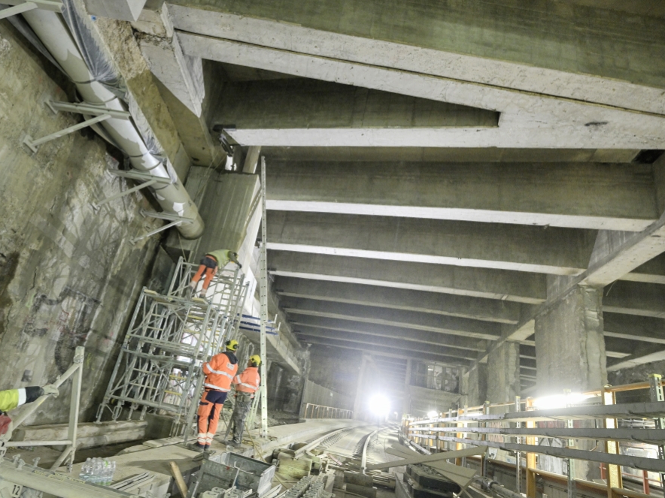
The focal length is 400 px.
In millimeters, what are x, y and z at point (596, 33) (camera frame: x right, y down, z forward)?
(3195, -2644, 5447)

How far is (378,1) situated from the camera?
529 cm

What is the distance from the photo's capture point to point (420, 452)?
12.6 meters

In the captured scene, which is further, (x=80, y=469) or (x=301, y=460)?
(x=301, y=460)

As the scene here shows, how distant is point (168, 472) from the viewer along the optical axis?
4789mm

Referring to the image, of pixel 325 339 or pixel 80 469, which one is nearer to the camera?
pixel 80 469

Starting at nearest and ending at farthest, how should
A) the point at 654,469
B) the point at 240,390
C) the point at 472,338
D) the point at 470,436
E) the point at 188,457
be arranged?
1. the point at 654,469
2. the point at 188,457
3. the point at 240,390
4. the point at 470,436
5. the point at 472,338

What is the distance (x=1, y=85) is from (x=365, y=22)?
14.6 feet

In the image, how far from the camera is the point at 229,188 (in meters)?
9.12

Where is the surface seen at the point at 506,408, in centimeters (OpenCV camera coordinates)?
(562, 530, 1378)

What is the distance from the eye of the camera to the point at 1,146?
172 inches

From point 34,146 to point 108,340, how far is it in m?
4.04

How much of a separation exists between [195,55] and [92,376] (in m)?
5.99

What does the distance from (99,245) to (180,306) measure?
2.04 metres

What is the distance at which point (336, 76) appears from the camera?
5850 millimetres

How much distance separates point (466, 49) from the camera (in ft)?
16.9

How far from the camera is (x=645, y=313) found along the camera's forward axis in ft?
37.5

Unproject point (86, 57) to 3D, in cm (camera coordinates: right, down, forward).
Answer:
(-290, -224, 439)

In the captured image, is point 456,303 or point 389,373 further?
point 389,373

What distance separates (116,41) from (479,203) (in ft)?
22.9

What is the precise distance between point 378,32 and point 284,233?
6.81 metres

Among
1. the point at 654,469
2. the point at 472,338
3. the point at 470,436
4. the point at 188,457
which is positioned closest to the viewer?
the point at 654,469

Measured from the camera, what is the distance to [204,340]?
7546mm
